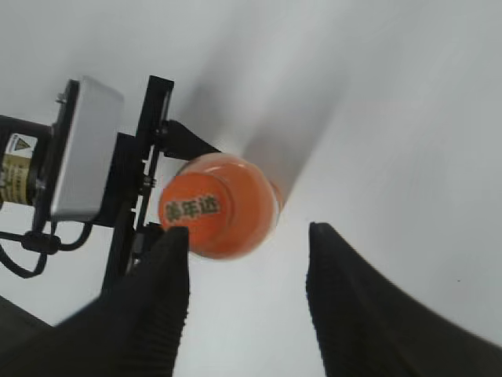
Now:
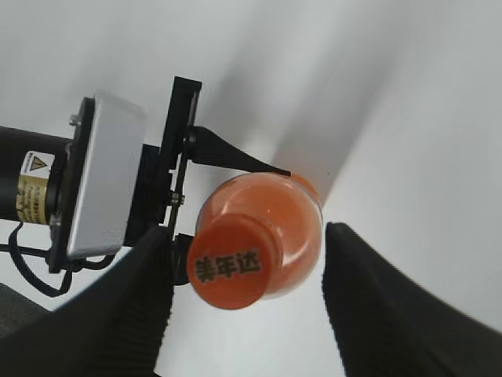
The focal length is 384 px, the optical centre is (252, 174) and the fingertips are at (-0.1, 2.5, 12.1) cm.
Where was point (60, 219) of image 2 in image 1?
[44, 183]
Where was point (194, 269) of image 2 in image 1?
[164, 212]
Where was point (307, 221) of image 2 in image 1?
[262, 196]
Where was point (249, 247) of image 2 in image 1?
[209, 193]
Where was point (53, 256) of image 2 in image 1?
[38, 215]
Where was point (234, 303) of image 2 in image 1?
[196, 239]
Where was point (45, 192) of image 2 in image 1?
[28, 171]
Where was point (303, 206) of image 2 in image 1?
[260, 184]
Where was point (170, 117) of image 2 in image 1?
[144, 111]
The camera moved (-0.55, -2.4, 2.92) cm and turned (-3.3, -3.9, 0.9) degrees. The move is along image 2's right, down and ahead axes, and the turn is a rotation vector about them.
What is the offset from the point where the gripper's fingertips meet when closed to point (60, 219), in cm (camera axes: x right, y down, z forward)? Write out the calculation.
In image 1: (44, 183)
Lens distortion: small
With the camera's turn undone = (44, 183) rotated by (3.3, 3.9, -0.9) degrees = (77, 164)
Parallax in y = 164 - 219 = -55 px
Pixels from centre = 164 - 174 = -10 px
Depth = (focal length × move down - pixels from centre × move ahead) / parallax = (384 × (-2.4) - (-10) × 2.92) / (-55) = (-921.6 - (-29.2)) / (-55) = -892.4 / (-55) = 16.2 cm
Right of the camera = (x - centre x) × depth / focal length = (60 - 252) × 16.2 / 384 = -8.1 cm
Down from the camera = (y - centre y) × depth / focal length = (219 - 174) × 16.2 / 384 = 1.9 cm
From the fingertips = (right, down, depth) - fingertips = (-8.1, 1.9, 16.2) - (-0.1, 2.5, 12.1) = (-8.0, -0.6, 4.1) cm
Between the fingers? no
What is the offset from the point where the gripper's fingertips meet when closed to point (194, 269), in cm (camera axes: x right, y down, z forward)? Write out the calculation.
In image 1: (164, 212)
Lens distortion: small
With the camera's turn undone = (164, 212) rotated by (3.3, 3.9, -0.9) degrees = (192, 191)
Parallax in y = 191 - 269 = -78 px
Pixels from centre = 191 - 174 = 17 px
Depth = (focal length × move down - pixels from centre × move ahead) / parallax = (384 × (-2.4) - 17 × 2.92) / (-78) = (-921.6 - 49.64) / (-78) = -971.24 / (-78) = 12.5 cm
Right of the camera = (x - centre x) × depth / focal length = (194 - 252) × 12.5 / 384 = -1.9 cm
Down from the camera = (y - centre y) × depth / focal length = (269 - 174) × 12.5 / 384 = 3.1 cm
From the fingertips = (right, down, depth) - fingertips = (-1.9, 3.1, 12.5) - (-0.1, 2.5, 12.1) = (-1.8, 0.6, 0.4) cm
Between the fingers? yes
